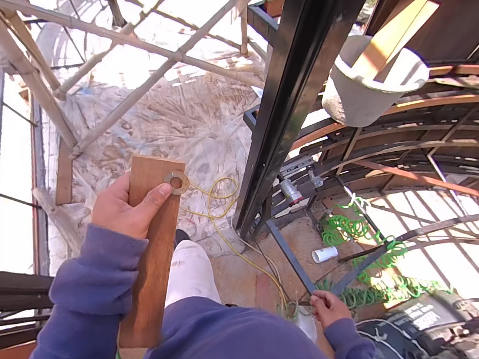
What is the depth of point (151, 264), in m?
0.325
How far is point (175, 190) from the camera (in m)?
0.290
